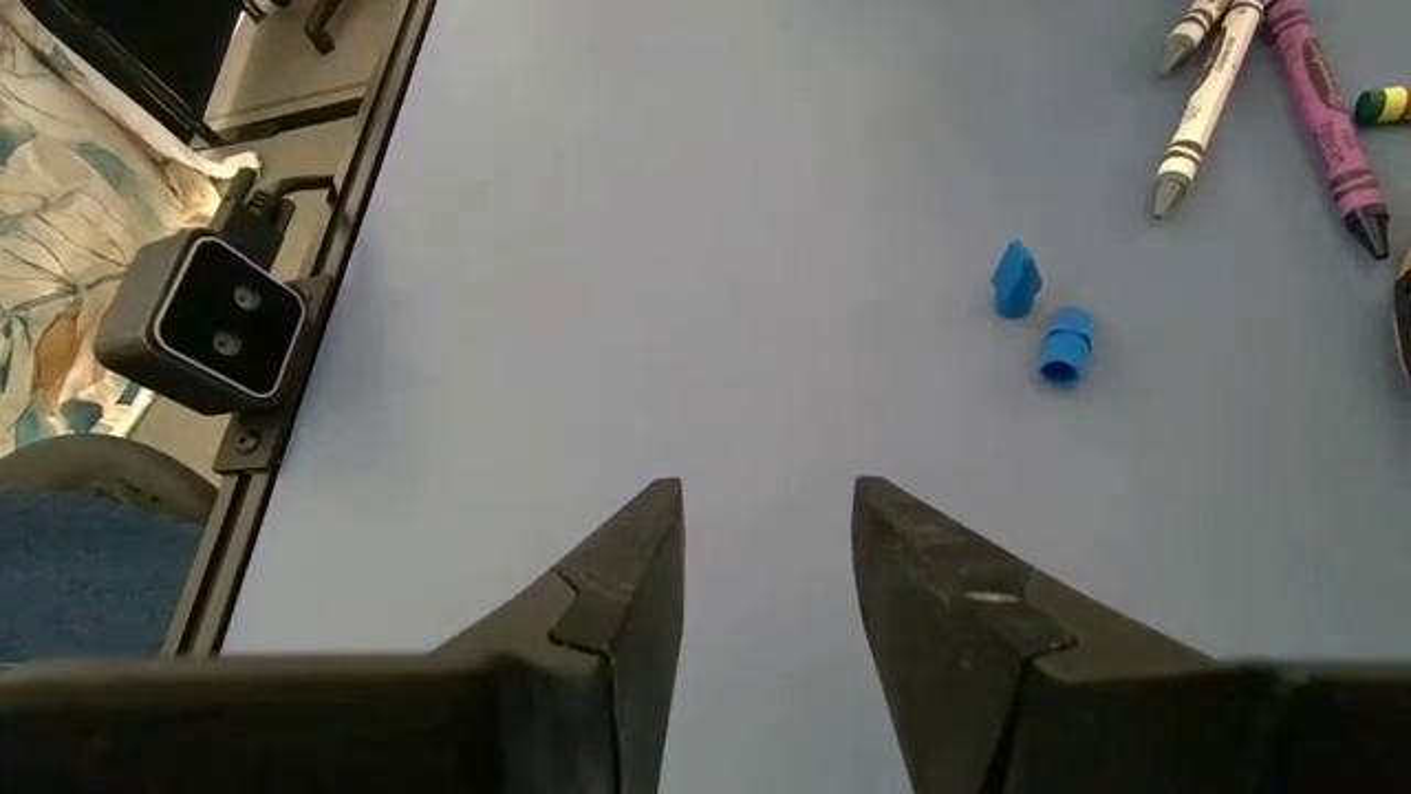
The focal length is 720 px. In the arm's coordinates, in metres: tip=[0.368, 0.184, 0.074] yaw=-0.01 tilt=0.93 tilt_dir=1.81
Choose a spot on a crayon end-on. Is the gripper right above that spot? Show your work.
Crayon end-on: at (1363, 221)
Going straight down, the gripper lands at: (847, 626)
Offset right in the image ≈ 0.136 m
Offset up in the image ≈ 0.086 m
Image right, in the arm's axes = (cos(yaw), sin(yaw)) = (cos(-0.01), sin(-0.01)) = (1.000, -0.010)
Image up, in the arm's axes = (-sin(yaw), cos(yaw)) = (0.010, 1.000)
Move = offset right × image right + offset up × image up = 0.136 × (1.000, -0.010) + 0.086 × (0.010, 1.000) = (0.137, 0.085) m
Target = tip + move = (0.368, 0.184) + (0.137, 0.085) = (0.505, 0.269) m
Length of the move = √(0.137² + 0.085²) = 0.161 m
Lined up (within 0.02 m)? 0.161 ≥ 0.02, so no
